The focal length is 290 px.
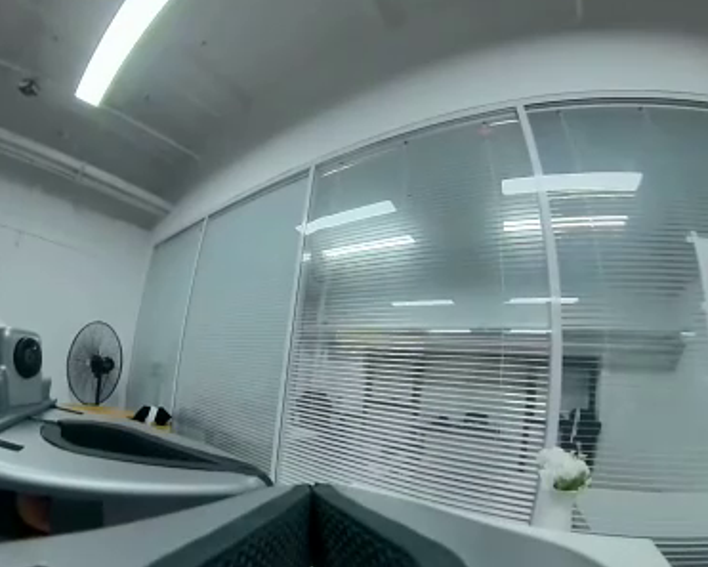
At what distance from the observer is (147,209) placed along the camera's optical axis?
111.06 inches

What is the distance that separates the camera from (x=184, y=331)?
6.324ft

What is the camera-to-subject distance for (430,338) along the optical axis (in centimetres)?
102.7

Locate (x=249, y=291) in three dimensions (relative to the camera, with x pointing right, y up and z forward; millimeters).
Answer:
(-620, -32, 1646)

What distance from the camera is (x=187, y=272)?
2.167 m

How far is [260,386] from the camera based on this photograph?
4.439 feet

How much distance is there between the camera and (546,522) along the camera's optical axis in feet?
1.420

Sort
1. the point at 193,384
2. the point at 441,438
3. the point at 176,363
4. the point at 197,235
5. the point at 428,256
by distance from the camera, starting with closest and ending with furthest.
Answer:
the point at 441,438, the point at 428,256, the point at 193,384, the point at 176,363, the point at 197,235

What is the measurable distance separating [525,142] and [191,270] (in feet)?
7.543

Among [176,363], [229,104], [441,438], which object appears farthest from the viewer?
[229,104]

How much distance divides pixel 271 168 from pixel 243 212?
364 mm

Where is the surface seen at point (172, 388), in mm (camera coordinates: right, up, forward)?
(-1368, -749, 1806)

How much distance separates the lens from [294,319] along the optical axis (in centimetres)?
137.7

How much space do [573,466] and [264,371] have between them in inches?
51.83

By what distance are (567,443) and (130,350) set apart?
350.2 centimetres

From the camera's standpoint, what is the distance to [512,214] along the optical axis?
1.025m

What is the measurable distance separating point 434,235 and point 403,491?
0.977m

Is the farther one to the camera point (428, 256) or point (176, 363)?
point (176, 363)

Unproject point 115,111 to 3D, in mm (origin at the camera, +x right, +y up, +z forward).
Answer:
(-2021, 1665, 1969)

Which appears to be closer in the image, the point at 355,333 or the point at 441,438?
the point at 441,438

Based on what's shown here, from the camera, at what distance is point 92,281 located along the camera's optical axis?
91.59 inches

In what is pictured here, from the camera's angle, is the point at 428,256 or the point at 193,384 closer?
the point at 428,256

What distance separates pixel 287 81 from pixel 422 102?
5.025 feet
